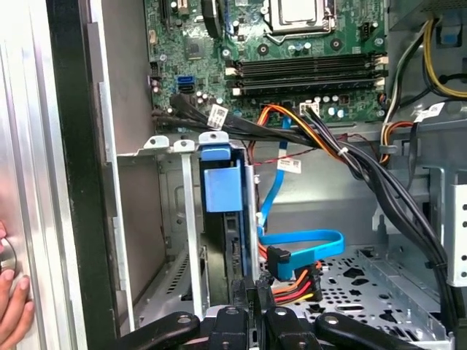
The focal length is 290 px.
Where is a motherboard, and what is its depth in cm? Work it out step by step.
Location: (241, 55)
Opposite edges: (149, 61), (387, 61)
Apparent size = 387 - 149 = 238 px
Physical size ~ 23.8 cm
Distance from the camera = focal length * physical size / apparent size = 290 * 23.8 / 238 = 29.0 cm
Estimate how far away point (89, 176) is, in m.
0.158
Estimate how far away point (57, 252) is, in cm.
35.2
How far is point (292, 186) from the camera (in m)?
0.330
